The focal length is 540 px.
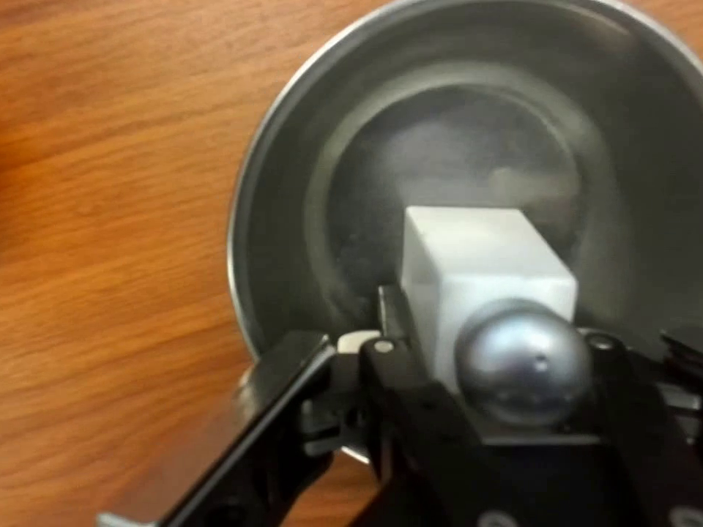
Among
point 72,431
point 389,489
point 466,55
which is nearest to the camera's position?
point 389,489

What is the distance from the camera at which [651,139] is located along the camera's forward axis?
0.158m

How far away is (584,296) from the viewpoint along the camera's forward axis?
172 millimetres

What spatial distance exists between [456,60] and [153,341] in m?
0.140

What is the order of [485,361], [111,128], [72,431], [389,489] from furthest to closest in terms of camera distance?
[72,431] → [111,128] → [485,361] → [389,489]

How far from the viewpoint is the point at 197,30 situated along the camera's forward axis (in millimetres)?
175

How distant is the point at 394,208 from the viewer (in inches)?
6.97

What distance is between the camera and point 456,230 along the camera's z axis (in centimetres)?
15.3

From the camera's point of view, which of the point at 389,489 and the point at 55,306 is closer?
the point at 389,489

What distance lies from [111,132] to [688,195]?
0.185 meters

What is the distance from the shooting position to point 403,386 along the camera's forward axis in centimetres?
10.2

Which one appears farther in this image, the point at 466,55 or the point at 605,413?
the point at 466,55

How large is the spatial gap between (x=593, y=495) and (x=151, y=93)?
0.555 ft

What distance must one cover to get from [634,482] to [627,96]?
122 millimetres

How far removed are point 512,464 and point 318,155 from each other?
0.114m

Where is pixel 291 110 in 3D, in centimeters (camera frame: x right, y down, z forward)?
(-1.8, -4.6, 16.1)

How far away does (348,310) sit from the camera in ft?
0.604

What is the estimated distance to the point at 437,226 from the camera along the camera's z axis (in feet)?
0.516

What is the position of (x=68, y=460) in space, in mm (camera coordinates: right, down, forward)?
(-107, 74, 208)

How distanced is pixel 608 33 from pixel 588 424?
10.9cm

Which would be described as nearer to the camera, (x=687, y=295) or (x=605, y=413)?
(x=605, y=413)

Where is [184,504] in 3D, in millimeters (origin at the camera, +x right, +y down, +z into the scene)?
(-25, 36, 81)

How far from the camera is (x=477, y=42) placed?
158 mm
